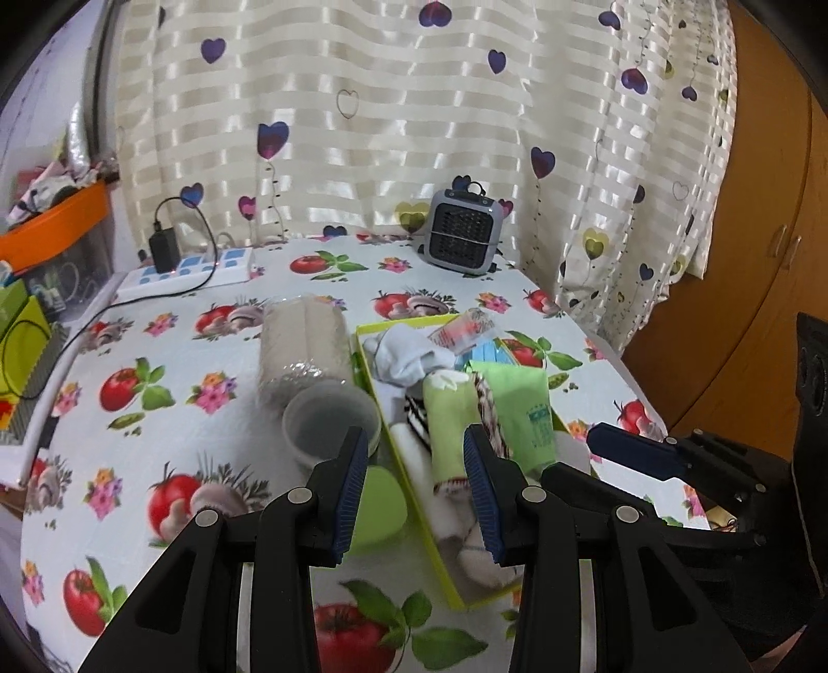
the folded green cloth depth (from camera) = 264 millimeters
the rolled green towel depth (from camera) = 230 millimeters
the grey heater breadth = 119 millimeters
